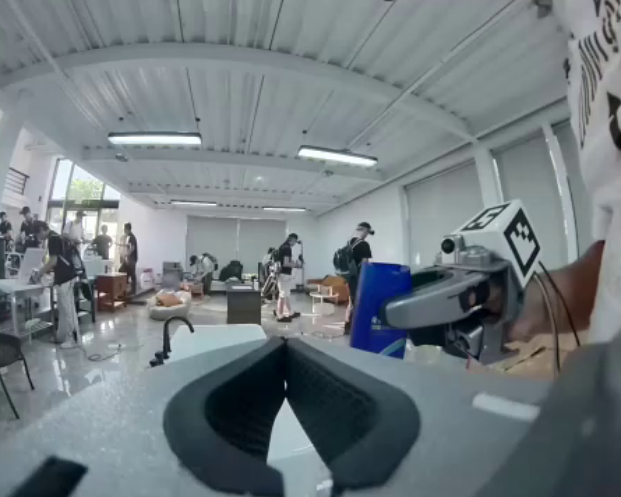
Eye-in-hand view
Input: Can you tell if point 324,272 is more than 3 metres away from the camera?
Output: Yes
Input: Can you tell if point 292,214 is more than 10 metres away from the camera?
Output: No
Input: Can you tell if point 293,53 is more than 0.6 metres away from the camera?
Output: Yes
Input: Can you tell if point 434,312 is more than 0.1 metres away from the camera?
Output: Yes
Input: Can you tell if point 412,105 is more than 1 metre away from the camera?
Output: Yes
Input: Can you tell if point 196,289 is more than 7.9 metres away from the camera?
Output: No
